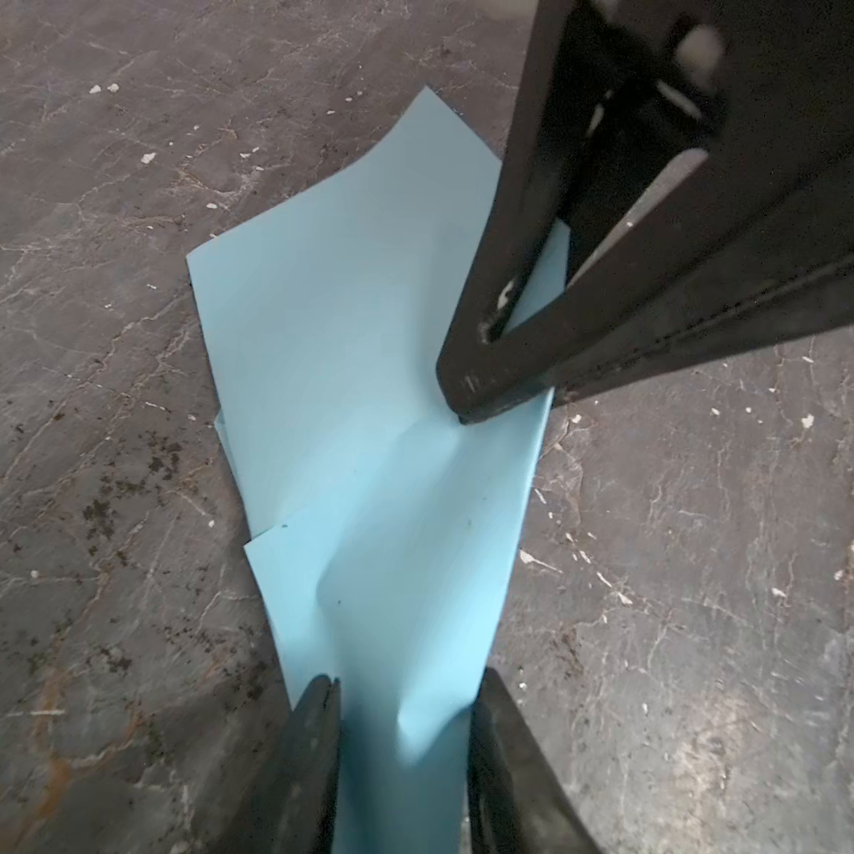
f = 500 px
Input: What's the spacing between the jaw tips and the paper at x=369, y=387 in cm? No need to be exact.
Output: 8 cm away.
